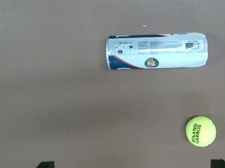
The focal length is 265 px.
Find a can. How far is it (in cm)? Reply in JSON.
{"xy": [156, 51], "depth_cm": 54.1}
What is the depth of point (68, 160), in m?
0.663
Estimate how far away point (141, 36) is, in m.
0.556
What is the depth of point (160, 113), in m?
0.640
